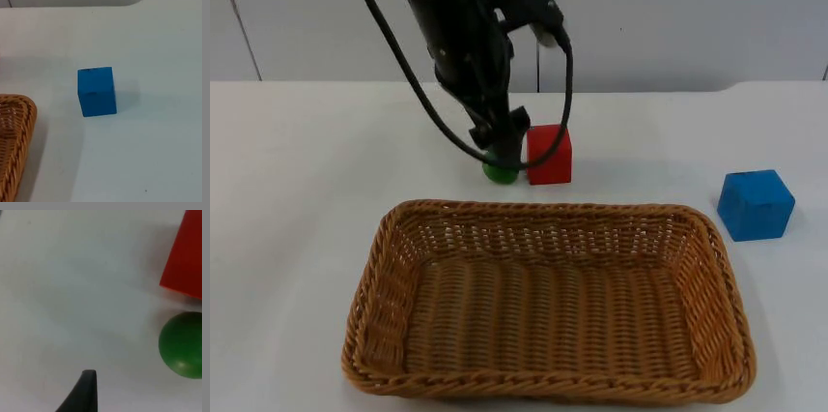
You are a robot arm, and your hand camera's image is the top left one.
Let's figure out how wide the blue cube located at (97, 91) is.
5.0 cm
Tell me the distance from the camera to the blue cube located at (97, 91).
49.2 cm
